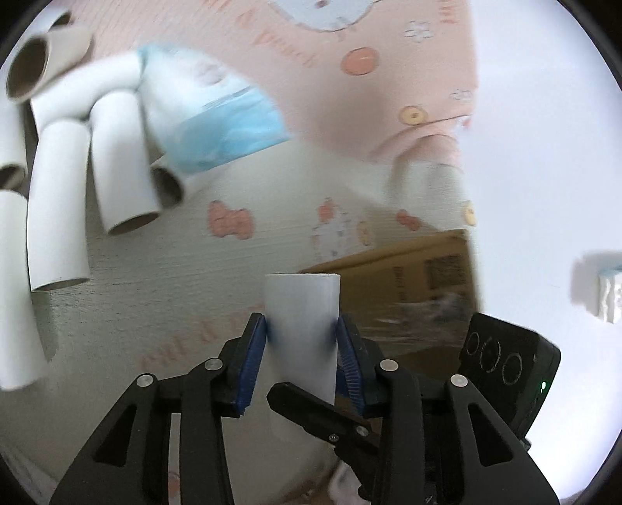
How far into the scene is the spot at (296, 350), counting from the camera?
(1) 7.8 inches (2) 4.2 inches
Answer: 2
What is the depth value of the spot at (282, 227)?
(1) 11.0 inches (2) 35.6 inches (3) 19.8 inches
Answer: 1
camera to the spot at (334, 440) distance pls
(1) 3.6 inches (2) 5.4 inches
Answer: 1
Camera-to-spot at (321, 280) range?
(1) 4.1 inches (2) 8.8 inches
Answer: 1
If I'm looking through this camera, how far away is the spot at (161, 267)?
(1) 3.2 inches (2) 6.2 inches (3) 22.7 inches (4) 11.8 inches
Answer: 2
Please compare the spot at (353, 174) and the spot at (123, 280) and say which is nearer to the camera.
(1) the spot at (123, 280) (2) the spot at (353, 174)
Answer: 1
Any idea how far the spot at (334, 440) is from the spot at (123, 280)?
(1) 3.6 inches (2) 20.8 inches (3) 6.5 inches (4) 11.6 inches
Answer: 3
